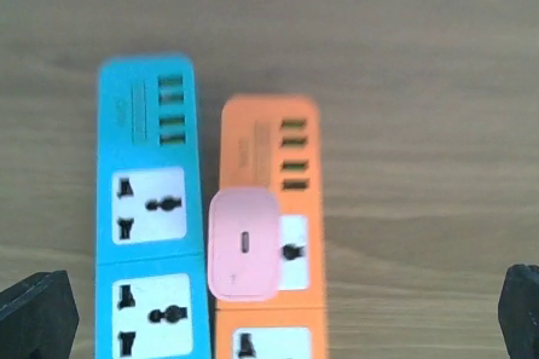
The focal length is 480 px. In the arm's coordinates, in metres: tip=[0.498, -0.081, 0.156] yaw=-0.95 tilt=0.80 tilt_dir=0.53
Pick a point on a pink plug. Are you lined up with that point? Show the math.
Pink plug: at (245, 244)
Spot straight below the gripper: (267, 301)
Gap right in the picture ≈ -0.008 m
Gap up in the picture ≈ 0.019 m
Picture right, in the arm's axes = (cos(yaw), sin(yaw)) = (cos(-0.95), sin(-0.95)) = (0.582, -0.813)
Picture up, in the arm's axes = (-sin(yaw), cos(yaw)) = (0.813, 0.582)
Move = gap right × picture right + gap up × picture up = -0.008 × (0.582, -0.813) + 0.019 × (0.813, 0.582) = (0.011, 0.018) m
Target = tip + move = (0.498, -0.081) + (0.011, 0.018) = (0.509, -0.063) m
Distance to move = √(0.011² + 0.018²) = 0.021 m
Lined up (within 0.02 m)? 0.021 ≥ 0.02, so no
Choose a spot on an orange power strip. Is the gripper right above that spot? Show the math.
Orange power strip: at (261, 137)
Spot straight below the gripper: (267, 301)
Gap right in the picture ≈ -0.001 m
Gap up in the picture ≈ 0.077 m
Picture right, in the arm's axes = (cos(yaw), sin(yaw)) = (cos(-0.95), sin(-0.95)) = (0.582, -0.813)
Picture up, in the arm's axes = (-sin(yaw), cos(yaw)) = (0.813, 0.582)
Move = gap right × picture right + gap up × picture up = -0.001 × (0.582, -0.813) + 0.077 × (0.813, 0.582) = (0.062, 0.046) m
Target = tip + move = (0.498, -0.081) + (0.062, 0.046) = (0.560, -0.035) m
Distance to move = √(0.062² + 0.046²) = 0.077 m
Lined up (within 0.02 m)? 0.077 ≥ 0.02, so no
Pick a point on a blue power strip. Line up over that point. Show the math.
Blue power strip: at (134, 106)
Spot straight below the gripper: (267, 301)
Gap right in the picture ≈ -0.065 m
Gap up in the picture ≈ 0.092 m
Picture right, in the arm's axes = (cos(yaw), sin(yaw)) = (cos(-0.95), sin(-0.95)) = (0.582, -0.813)
Picture up, in the arm's axes = (-sin(yaw), cos(yaw)) = (0.813, 0.582)
Move = gap right × picture right + gap up × picture up = -0.065 × (0.582, -0.813) + 0.092 × (0.813, 0.582) = (0.037, 0.106) m
Target = tip + move = (0.498, -0.081) + (0.037, 0.106) = (0.535, 0.025) m
Distance to move = √(0.037² + 0.106²) = 0.112 m
Lined up before moving (within 0.02 m)? 0.112 ≥ 0.02, so no
